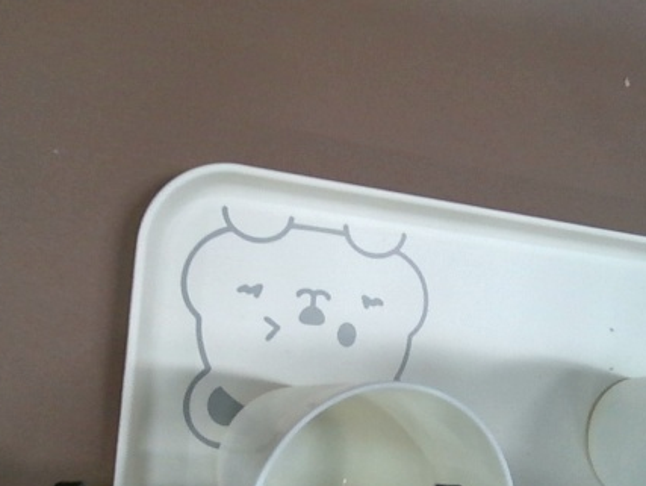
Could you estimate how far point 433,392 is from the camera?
17.0 centimetres

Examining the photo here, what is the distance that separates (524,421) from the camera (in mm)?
258

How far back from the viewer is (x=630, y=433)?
0.250 meters

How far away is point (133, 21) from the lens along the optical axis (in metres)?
0.222

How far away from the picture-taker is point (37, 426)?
19.0 centimetres

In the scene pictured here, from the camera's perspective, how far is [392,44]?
0.262 meters

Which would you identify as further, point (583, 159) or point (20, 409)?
point (583, 159)

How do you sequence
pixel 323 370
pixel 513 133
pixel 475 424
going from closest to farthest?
pixel 475 424
pixel 323 370
pixel 513 133

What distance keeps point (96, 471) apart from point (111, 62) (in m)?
0.147

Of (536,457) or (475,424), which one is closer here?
(475,424)

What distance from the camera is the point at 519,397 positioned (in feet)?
0.850

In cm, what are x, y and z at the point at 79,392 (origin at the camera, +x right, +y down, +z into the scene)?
(-8.5, 5.2, 19.6)

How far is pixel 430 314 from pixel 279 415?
9.9cm

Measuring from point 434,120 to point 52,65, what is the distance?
0.156 metres

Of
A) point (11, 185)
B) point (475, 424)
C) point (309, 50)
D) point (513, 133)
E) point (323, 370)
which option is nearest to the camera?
point (475, 424)

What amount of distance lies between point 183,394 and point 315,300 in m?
0.062

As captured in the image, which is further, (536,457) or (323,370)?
(536,457)

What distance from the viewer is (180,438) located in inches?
7.99

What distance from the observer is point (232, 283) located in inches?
8.58

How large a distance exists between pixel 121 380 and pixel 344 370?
0.085m

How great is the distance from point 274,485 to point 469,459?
7.4cm

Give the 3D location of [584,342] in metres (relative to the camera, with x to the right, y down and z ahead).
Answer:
(0.122, 0.047, 0.276)

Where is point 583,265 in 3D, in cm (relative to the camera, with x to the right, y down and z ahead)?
(12.2, 1.1, 28.0)
